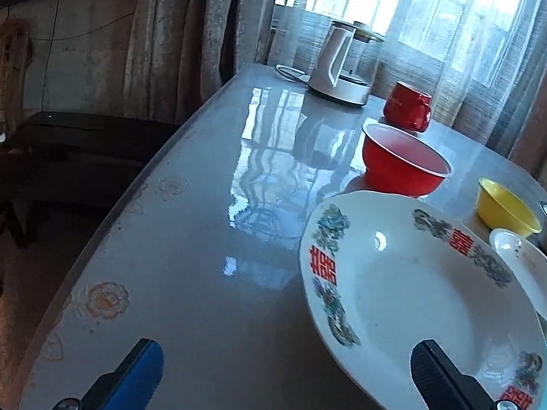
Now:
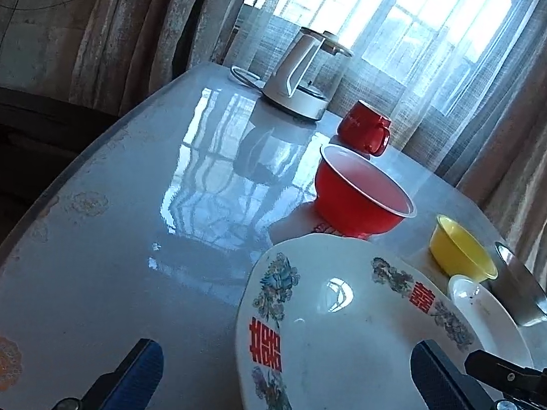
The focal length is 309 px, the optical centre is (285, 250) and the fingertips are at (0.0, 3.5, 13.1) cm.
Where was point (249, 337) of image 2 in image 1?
[310, 257]
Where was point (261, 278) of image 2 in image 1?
[317, 220]
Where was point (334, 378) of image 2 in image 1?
[384, 303]
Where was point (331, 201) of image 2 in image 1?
[377, 170]
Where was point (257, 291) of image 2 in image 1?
[315, 229]
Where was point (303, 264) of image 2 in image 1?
[353, 213]
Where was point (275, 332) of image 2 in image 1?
[331, 258]
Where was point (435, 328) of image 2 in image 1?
[475, 269]
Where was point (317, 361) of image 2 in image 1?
[368, 289]
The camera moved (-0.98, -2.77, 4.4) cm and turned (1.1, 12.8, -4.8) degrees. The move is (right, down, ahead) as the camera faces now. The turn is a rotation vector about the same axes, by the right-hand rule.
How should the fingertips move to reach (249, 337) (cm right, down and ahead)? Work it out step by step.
Same point in image 1: (310, 257)
Lens distortion: small
With the camera's turn undone = (310, 257) rotated by (-1.1, -12.8, 4.8) degrees = (240, 262)
Shift in y = 262 - 337 = -75 px
Pixels from centre = 262 - 250 = 12 px
Depth = (focal length * move down - pixels from centre * move ahead) / shift = (309 * (-2.77) - 12 * 4.4) / (-75) = (-855.93 - 52.8) / (-75) = -908.73 / (-75) = 12.1 cm
Right of the camera = (x - centre x) * depth / focal length = (249 - 285) * 12.1 / 309 = -1.4 cm
Down from the camera = (y - centre y) * depth / focal length = (337 - 250) * 12.1 / 309 = 3.4 cm
From the fingertips = (right, down, depth) - fingertips = (-1.4, 3.4, 12.1) - (0.0, 3.5, 13.1) = (-1.4, -0.1, -1.0) cm
Between the fingers? yes
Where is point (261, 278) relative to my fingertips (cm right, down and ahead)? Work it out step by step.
Same point in image 1: (317, 220)
Lens distortion: small
With the camera's turn undone = (317, 220) rotated by (-1.1, -12.8, 4.8) degrees = (250, 226)
Shift in y = 226 - 278 = -52 px
Pixels from centre = 226 - 250 = -24 px
Depth = (focal length * move down - pixels from centre * move ahead) / shift = (309 * (-2.77) - (-24) * 4.4) / (-52) = (-855.93 - (-105.6)) / (-52) = -750.33 / (-52) = 14.4 cm
Right of the camera = (x - centre x) * depth / focal length = (261 - 285) * 14.4 / 309 = -1.1 cm
Down from the camera = (y - centre y) * depth / focal length = (278 - 250) * 14.4 / 309 = 1.3 cm
From the fingertips = (right, down, depth) - fingertips = (-1.1, 1.3, 14.4) - (0.0, 3.5, 13.1) = (-1.1, -2.2, 1.3) cm
Between the fingers? no
